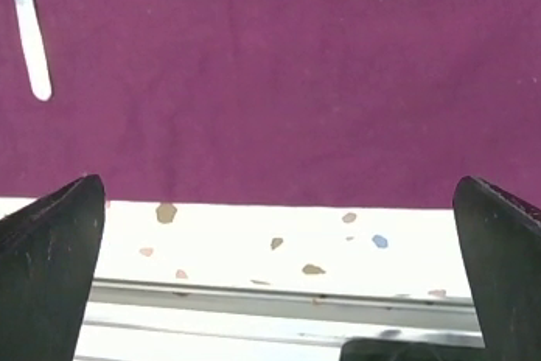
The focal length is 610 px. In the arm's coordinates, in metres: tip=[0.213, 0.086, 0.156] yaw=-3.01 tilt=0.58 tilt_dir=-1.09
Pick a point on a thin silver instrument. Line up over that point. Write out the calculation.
Thin silver instrument: at (31, 41)
Going straight down, the gripper lands at: (351, 53)
Offset right in the picture ~ -0.165 m
Offset up in the picture ~ -0.001 m
Picture right, in the arm's axes = (cos(yaw), sin(yaw)) = (cos(-3.01), sin(-3.01)) = (-0.991, -0.131)
Picture up, in the arm's axes = (-sin(yaw), cos(yaw)) = (0.131, -0.991)
Move = offset right * picture right + offset up * picture up = -0.165 * (-0.991, -0.131) + (-0.001) * (0.131, -0.991) = (0.163, 0.023) m
New position = tip + move = (0.213, 0.086) + (0.163, 0.023) = (0.376, 0.109) m
Distance to move = sqrt(0.163**2 + 0.023**2) = 0.165 m
Lined up already (within 0.02 m)? 0.165 >= 0.02, so no
